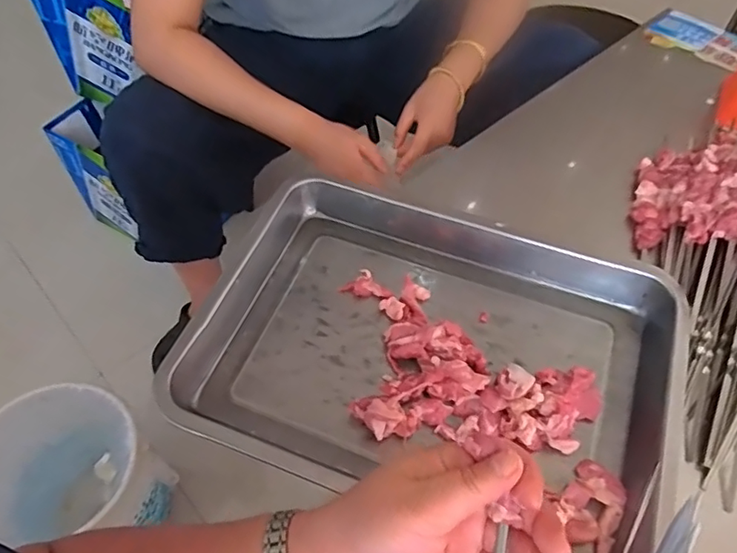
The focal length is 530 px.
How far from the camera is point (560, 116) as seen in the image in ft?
2.263

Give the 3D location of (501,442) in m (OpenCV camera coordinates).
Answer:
(0.070, 0.089, 0.278)

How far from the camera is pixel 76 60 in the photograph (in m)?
1.068

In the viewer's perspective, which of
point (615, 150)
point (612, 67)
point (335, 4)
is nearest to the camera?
point (615, 150)

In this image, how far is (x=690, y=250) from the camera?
0.520 metres

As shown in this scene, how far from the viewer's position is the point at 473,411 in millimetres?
432

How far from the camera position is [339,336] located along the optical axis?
480mm

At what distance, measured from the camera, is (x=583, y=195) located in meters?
0.655

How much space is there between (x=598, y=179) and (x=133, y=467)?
2.295 feet

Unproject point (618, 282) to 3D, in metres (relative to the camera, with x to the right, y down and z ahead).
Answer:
(0.227, 0.008, 0.491)

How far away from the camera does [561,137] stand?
0.682 metres

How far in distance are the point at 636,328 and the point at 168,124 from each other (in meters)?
0.627

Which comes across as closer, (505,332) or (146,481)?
(505,332)

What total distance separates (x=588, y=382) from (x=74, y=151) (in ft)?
3.561

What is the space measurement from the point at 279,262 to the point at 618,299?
32.0 cm

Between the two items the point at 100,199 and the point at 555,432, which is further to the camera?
the point at 100,199

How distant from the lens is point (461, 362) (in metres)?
0.436

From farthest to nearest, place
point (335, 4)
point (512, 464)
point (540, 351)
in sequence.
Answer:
point (335, 4) → point (540, 351) → point (512, 464)

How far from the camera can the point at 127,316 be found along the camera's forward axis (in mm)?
1455

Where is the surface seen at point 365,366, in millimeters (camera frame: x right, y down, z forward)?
(-3, 80, 459)

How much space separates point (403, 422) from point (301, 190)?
25.5 cm

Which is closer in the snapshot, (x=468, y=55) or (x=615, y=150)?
(x=615, y=150)

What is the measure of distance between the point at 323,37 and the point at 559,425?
2.400ft
